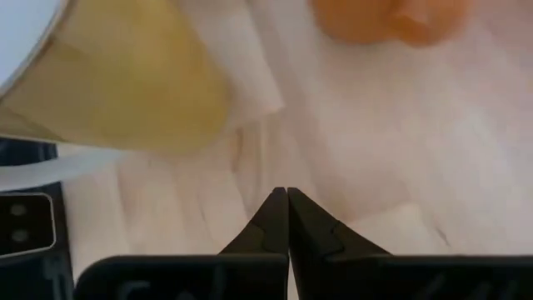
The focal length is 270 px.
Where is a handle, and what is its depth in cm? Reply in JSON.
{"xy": [27, 176], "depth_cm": 20.7}
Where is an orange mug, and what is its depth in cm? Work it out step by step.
Position in the image: (358, 21)
Edge pixels: (318, 23), (463, 23)
Size in the image = 463 - 318 = 145 px
Physical size ≈ 8.0 cm
Depth = focal length * physical size / size in the image = 270 * 8.0 / 145 = 14.9 cm
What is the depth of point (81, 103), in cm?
9.8
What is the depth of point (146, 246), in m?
0.19
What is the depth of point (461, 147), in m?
0.14
